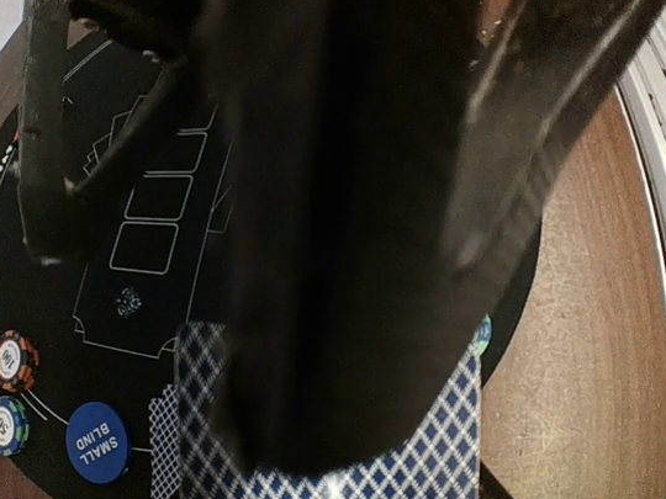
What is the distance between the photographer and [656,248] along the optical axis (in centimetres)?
20.4

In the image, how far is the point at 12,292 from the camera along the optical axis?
24.4cm

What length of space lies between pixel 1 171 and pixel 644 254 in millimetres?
510

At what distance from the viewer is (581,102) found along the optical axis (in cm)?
3.6

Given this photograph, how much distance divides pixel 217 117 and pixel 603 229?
264mm

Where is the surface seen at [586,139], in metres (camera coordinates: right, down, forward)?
(0.171, -0.075, 0.238)

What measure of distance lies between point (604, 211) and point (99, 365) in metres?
0.322

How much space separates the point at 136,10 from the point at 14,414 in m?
0.256

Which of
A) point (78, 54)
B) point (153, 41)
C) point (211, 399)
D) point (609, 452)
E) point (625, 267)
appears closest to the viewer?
point (211, 399)

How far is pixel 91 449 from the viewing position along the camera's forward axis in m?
0.193

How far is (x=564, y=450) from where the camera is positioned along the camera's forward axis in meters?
0.172

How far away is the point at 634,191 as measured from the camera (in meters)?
0.220

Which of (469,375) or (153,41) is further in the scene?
(153,41)

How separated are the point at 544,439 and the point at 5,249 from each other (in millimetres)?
390

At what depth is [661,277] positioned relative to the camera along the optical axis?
0.646 ft

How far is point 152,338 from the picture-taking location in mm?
219

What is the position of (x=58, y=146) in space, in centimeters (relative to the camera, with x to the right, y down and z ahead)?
(-5.9, -2.2, 7.4)

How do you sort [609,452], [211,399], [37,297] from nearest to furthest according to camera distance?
1. [211,399]
2. [609,452]
3. [37,297]

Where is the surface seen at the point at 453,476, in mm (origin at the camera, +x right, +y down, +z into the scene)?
(22, 41, 65)

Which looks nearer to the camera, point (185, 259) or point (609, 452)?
point (609, 452)

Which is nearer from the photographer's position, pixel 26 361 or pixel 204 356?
pixel 204 356

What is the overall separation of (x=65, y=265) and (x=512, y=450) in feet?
0.970

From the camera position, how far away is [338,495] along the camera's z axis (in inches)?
2.45
